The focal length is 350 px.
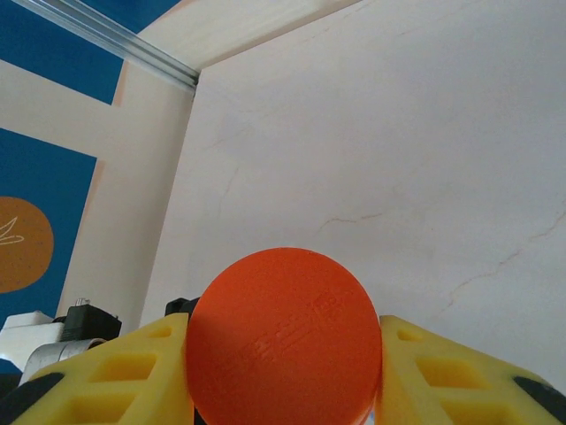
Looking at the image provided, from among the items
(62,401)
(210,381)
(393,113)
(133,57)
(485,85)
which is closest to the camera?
(62,401)

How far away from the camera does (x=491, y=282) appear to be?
10.91 inches

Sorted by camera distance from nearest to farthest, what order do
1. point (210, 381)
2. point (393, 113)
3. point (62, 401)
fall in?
point (62, 401) → point (210, 381) → point (393, 113)

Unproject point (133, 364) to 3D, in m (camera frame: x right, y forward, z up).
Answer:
(-0.031, 0.071, -0.031)

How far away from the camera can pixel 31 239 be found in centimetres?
59.6

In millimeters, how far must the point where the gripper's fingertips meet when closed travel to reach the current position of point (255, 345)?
15

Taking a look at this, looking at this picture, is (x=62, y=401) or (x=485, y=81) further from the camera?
(x=485, y=81)

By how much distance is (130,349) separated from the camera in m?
0.073

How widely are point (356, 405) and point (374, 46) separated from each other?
432 millimetres

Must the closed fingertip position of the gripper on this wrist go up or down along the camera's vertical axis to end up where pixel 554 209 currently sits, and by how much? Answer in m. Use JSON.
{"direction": "up", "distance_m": 0.036}

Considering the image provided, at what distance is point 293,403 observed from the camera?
76 millimetres

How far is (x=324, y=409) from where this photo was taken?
75mm

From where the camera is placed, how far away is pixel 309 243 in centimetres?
41.9

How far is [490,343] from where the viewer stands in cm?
26.8

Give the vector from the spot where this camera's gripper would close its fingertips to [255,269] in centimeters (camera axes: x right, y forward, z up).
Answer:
(-0.8, -0.3, 1.9)

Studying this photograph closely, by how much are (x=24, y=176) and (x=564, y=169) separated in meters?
0.730

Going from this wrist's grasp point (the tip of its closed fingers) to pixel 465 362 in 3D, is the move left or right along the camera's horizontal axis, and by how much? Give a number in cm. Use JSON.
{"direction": "right", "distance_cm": 3.6}

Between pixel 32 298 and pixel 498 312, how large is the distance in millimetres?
693

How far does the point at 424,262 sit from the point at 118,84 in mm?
657

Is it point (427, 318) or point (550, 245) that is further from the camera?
point (427, 318)

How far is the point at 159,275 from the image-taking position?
0.653m

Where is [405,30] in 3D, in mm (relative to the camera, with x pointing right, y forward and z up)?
(141, 392, 207)

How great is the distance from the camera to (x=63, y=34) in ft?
2.019

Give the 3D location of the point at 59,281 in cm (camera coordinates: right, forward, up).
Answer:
(-40.4, 62.8, -12.5)

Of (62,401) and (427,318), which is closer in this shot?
(62,401)

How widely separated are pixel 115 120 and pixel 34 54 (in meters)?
0.160

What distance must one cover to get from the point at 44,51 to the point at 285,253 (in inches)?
28.03
